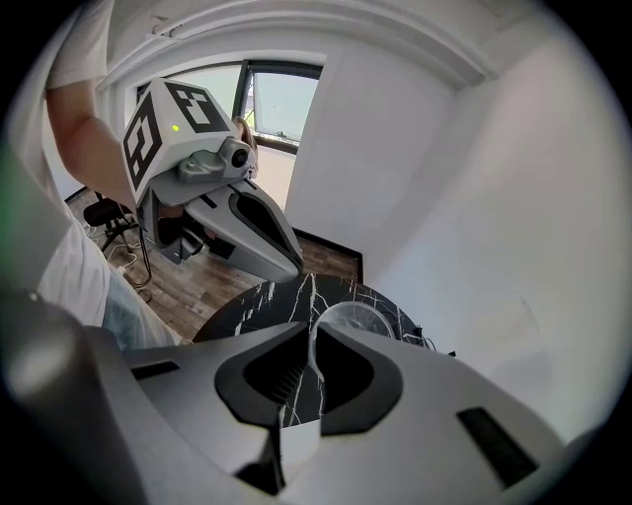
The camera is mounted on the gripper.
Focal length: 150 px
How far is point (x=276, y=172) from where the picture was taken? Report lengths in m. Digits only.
1.597
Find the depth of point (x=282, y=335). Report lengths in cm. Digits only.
8.6
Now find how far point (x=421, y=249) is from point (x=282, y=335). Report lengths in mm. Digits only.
981
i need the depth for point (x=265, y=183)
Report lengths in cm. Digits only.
171.9
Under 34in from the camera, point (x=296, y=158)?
no
